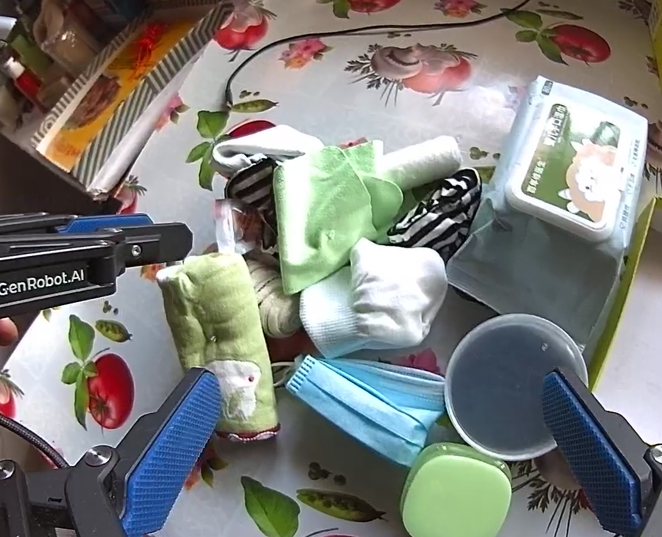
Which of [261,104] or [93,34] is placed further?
[93,34]

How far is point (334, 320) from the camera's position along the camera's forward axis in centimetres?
22.5

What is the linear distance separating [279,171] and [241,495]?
21.8cm

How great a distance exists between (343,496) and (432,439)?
73mm

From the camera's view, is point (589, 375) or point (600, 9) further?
point (600, 9)

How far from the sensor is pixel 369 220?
0.247m

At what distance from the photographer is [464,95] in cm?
30.5

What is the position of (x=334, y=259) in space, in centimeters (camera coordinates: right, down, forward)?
(0.2, -0.5, 24.3)

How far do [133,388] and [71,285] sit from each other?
221 mm

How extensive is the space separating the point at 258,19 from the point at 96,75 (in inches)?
13.82

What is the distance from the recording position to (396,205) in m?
0.250

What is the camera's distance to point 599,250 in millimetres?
171

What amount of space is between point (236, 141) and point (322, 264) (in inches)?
3.97

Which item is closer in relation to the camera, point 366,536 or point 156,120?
point 366,536

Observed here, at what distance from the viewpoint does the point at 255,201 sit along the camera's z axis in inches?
9.83

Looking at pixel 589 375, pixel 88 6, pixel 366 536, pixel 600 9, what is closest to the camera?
pixel 589 375

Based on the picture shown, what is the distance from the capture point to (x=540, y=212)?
18.3cm

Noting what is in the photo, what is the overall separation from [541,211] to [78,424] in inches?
16.28

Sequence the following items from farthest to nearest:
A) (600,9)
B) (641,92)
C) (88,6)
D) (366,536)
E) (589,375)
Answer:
(88,6) → (600,9) → (641,92) → (366,536) → (589,375)

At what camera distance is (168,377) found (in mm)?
289

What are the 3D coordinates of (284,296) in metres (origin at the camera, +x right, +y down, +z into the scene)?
(-0.029, 0.017, 0.239)

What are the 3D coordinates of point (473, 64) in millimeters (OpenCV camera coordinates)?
(129, -192, 316)

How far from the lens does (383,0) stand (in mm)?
393
